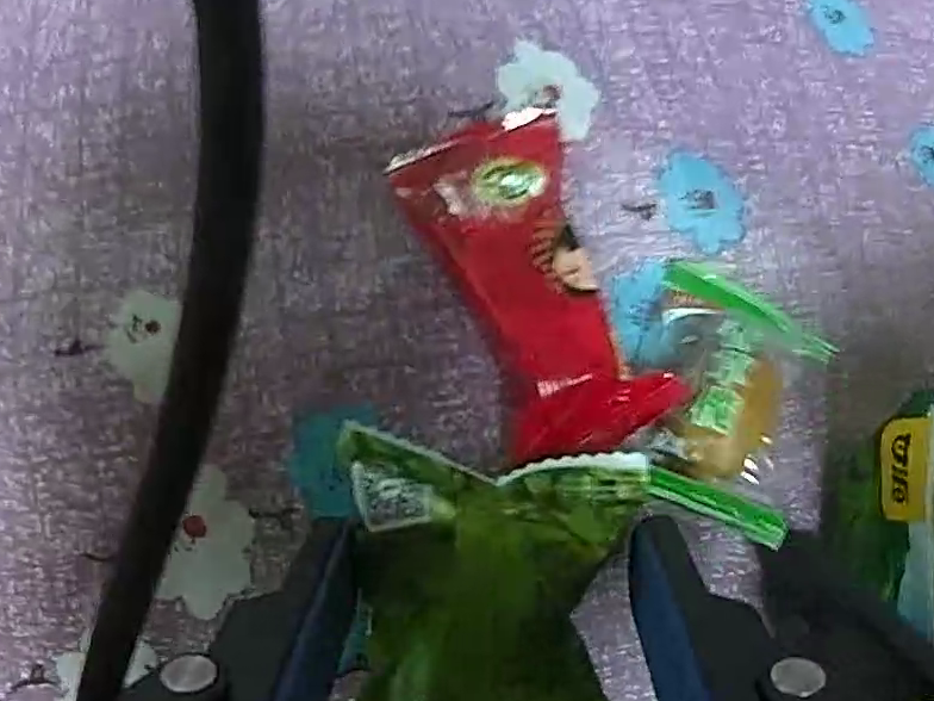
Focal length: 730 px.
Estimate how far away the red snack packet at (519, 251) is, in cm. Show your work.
Real size ≈ 6.4 cm
Opposite edges: (463, 130), (612, 450)
Size in the image = √((612 − 463)² + (450 − 130)²) = 353 px
Distance from the camera = focal length × real size ÷ size in the image = 730 × 6.4 ÷ 353 = 13.2 cm
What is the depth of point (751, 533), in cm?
12.1
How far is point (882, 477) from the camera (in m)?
0.130
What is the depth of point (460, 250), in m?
0.125
